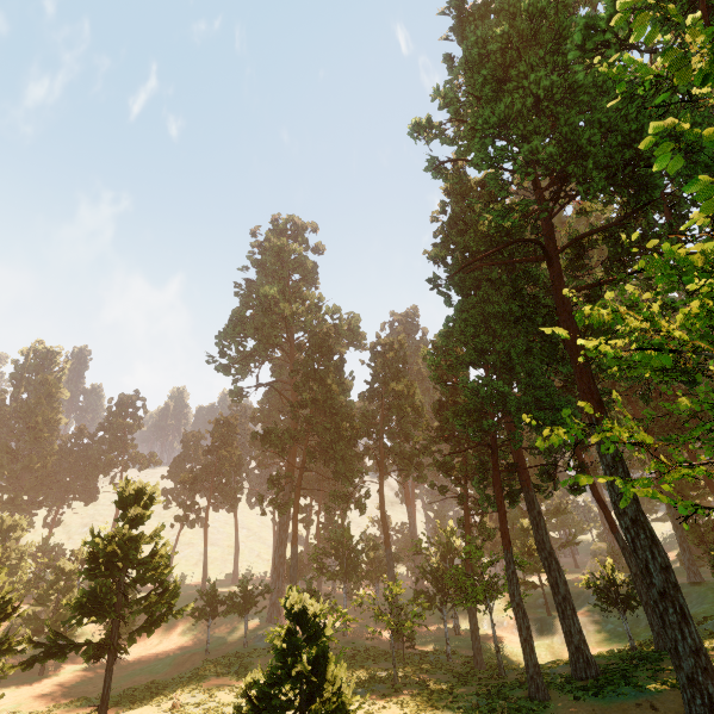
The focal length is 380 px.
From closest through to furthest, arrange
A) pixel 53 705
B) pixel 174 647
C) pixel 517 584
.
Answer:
pixel 517 584 < pixel 53 705 < pixel 174 647

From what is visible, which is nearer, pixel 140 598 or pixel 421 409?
pixel 140 598

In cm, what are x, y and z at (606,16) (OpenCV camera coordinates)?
(806, -1101, 1245)

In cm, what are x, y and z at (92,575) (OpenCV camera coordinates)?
(-1275, 1053, 1830)

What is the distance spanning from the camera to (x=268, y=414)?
5848 cm

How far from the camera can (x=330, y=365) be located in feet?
141

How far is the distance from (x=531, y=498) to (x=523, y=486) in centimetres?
78

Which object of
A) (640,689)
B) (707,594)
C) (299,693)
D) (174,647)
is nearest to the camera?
(299,693)

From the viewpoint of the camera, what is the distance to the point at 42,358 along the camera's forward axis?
2965 inches

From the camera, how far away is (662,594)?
13800mm

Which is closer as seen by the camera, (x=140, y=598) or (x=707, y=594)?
(x=140, y=598)

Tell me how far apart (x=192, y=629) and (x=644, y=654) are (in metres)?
41.2

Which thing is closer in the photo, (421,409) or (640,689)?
(640,689)

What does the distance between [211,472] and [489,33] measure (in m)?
57.1

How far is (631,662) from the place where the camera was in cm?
1875

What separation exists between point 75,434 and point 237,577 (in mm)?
36358

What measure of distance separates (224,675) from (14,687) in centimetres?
1937

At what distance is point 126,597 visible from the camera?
19.0 m

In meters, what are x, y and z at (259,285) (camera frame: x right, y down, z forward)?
(-12.61, -9.20, 49.49)

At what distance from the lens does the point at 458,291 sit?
84.8 ft

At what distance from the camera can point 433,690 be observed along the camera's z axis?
20.2 meters

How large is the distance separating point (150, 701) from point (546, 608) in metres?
34.0

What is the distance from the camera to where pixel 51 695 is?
26.7 meters
